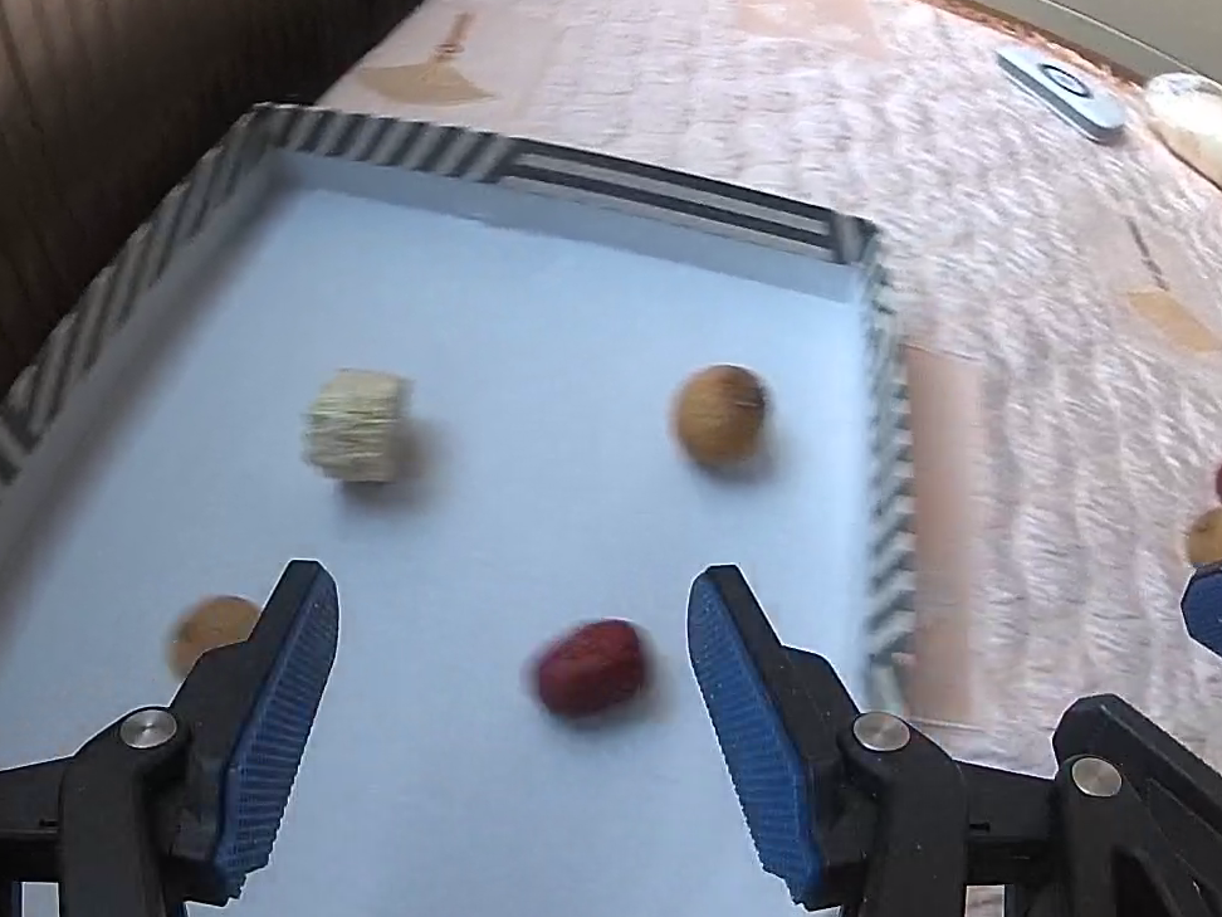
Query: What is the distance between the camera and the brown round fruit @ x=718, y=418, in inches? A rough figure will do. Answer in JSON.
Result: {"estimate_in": 8}
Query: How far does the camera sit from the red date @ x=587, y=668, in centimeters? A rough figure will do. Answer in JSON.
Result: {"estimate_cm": 16}
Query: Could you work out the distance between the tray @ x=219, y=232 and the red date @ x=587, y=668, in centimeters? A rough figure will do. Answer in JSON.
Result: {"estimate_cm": 19}
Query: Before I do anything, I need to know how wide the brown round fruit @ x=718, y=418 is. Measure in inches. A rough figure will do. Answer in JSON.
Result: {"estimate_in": 1}
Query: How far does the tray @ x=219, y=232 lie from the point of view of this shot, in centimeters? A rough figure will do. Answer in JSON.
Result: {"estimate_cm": 25}
